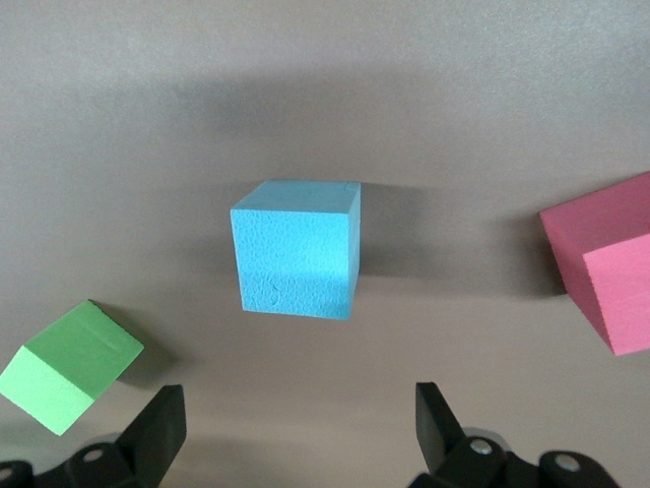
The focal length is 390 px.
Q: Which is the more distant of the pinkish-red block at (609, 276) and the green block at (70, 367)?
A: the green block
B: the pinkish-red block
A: A
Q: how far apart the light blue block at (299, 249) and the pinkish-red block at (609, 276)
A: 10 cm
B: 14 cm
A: B
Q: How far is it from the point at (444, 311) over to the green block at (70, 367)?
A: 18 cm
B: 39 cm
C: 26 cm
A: C
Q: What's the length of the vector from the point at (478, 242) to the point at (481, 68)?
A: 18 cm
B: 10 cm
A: B
